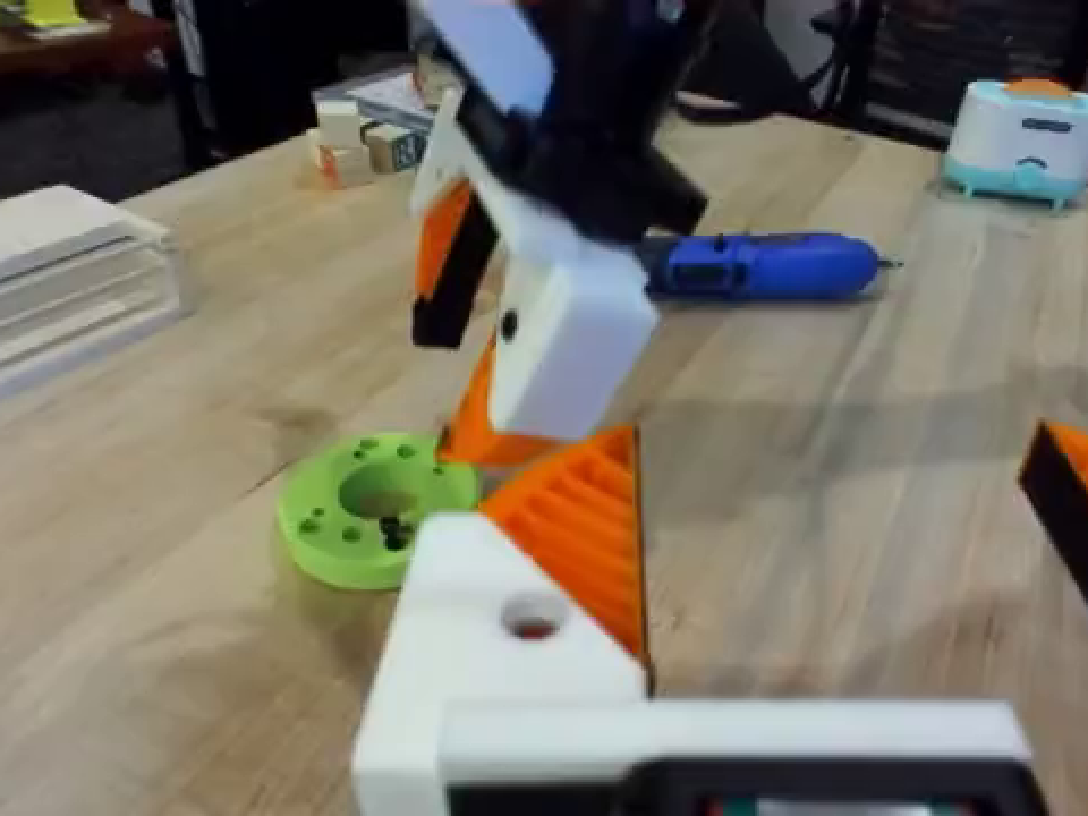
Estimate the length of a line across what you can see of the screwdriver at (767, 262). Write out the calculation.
Real size ≈ 4.5 cm
Edge pixels: (767, 234), (767, 300)
Size in the image = 300 − 234 = 66 px
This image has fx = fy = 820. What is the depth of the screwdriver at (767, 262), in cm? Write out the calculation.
Distance = focal length × real size / size in the image = 820 × 4.5 / 66 = 55.9 cm
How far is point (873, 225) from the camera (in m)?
0.712
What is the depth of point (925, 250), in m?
0.679
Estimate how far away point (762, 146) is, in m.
0.845
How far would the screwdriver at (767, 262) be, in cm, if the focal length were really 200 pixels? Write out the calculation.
Distance = focal length × real size / size in the image = 200 × 4.5 / 66 = 13.6 cm
